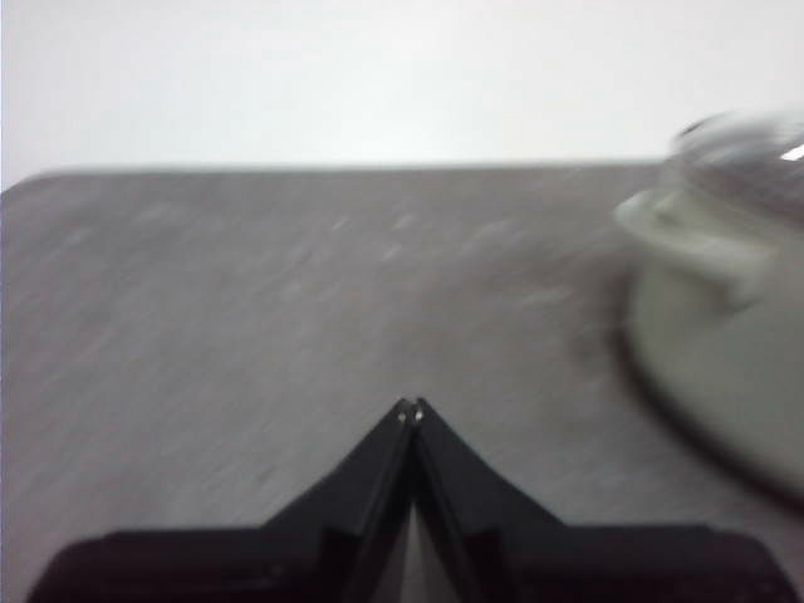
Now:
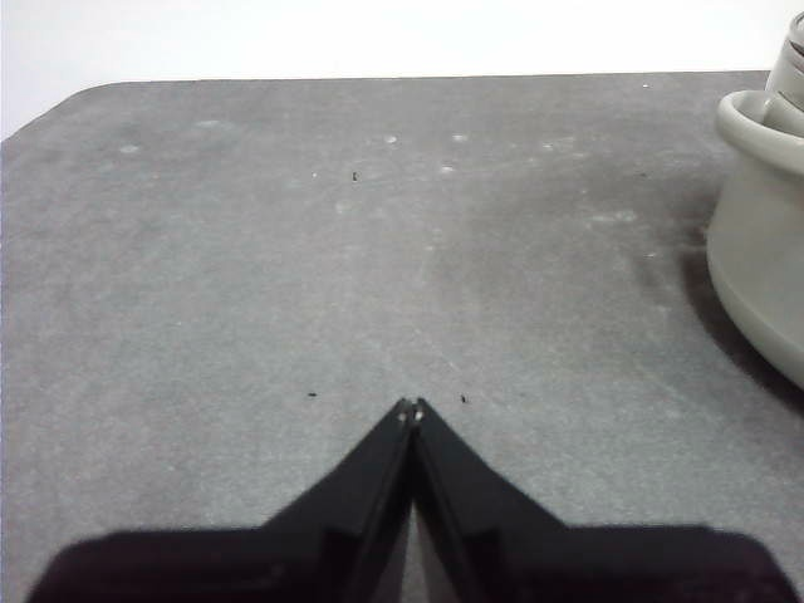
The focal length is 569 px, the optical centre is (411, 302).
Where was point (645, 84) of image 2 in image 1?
[566, 176]
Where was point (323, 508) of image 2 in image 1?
on the gripper
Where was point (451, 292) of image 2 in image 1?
[401, 369]
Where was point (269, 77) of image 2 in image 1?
[217, 165]
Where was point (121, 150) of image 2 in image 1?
[68, 237]
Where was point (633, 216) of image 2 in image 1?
[563, 296]
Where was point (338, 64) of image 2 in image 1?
[285, 155]
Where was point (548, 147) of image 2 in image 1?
[483, 232]
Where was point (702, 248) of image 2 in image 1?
[625, 323]
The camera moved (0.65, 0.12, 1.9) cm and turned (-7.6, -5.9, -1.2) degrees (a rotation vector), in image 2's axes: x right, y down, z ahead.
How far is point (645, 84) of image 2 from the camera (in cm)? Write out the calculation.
Same point in image 1: (566, 176)
Lens distortion: small
Corrected for the turn = (566, 176) rotated by (7.6, 5.9, 1.2) degrees = (642, 92)
Shift in y = 92 − 84 = 8 px, too small to triangulate
Depth ≈ 65.4 cm
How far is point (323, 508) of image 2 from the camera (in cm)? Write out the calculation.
Same point in image 1: it moves with the camera, so can't triangulate
Depth ≈ 8.3 cm
